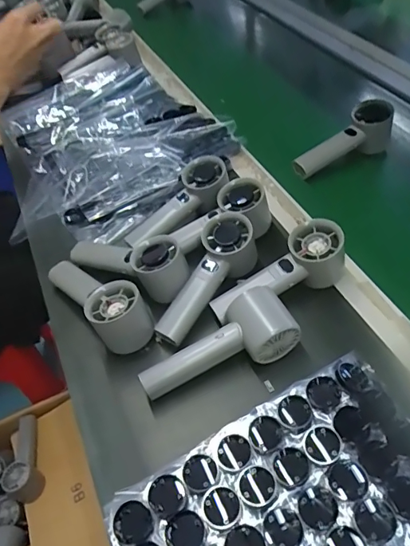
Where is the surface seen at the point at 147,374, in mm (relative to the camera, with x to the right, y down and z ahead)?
(-55, 96, 425)

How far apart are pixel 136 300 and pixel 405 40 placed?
178.9 cm

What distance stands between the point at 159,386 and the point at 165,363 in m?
0.022

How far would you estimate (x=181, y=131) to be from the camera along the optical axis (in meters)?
0.669

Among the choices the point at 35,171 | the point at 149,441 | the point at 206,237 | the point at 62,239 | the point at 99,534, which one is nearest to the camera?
the point at 149,441

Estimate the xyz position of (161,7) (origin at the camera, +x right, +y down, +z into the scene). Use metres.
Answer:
(-0.121, -0.743, 1.252)

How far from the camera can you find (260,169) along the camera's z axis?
64.7cm

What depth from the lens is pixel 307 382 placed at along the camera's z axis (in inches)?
15.94

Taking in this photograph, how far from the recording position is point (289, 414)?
1.260ft

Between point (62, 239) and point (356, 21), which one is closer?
point (62, 239)

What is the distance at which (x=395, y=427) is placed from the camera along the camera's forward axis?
370 mm

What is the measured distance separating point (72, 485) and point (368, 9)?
1.468 meters

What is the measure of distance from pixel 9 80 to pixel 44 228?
0.213m

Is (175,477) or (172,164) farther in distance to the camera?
(172,164)

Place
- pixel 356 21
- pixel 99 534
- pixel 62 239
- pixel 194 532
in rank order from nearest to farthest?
1. pixel 194 532
2. pixel 62 239
3. pixel 99 534
4. pixel 356 21

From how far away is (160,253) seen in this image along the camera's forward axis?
1.613 feet

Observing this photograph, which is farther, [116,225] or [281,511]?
[116,225]

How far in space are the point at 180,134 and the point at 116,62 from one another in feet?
1.056

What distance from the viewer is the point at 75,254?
0.556 m

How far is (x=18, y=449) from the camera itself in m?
0.884

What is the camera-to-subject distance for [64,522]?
0.776 m

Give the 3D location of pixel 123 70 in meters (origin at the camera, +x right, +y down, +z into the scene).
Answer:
(-0.157, -0.390, 0.863)

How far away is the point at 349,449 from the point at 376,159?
1.480ft
